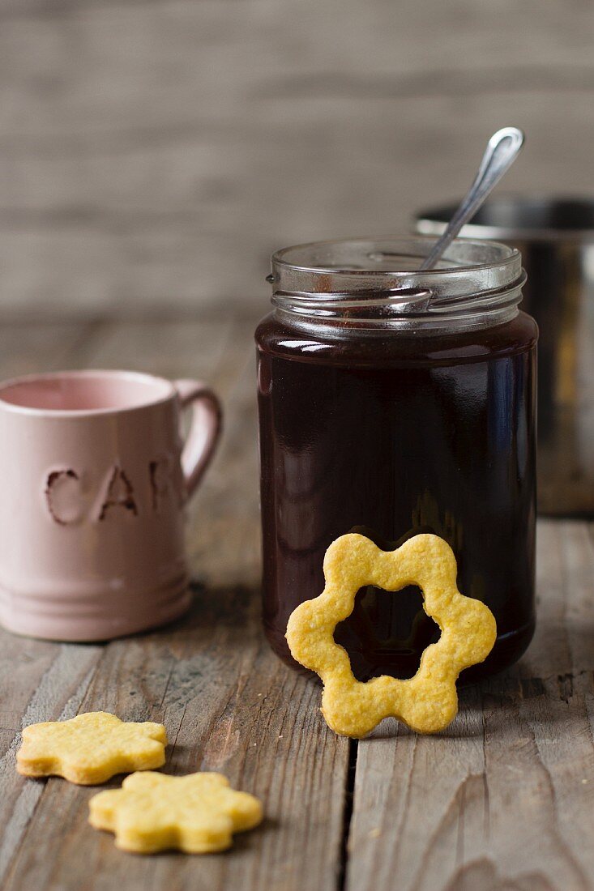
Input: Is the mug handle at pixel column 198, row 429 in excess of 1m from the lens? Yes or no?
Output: No.
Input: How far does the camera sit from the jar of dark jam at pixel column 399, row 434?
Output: 47.9cm.
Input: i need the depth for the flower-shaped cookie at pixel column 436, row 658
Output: 47.7cm.
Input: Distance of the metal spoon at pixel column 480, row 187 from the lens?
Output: 54.0cm.
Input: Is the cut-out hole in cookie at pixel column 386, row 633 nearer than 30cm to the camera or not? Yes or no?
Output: No.
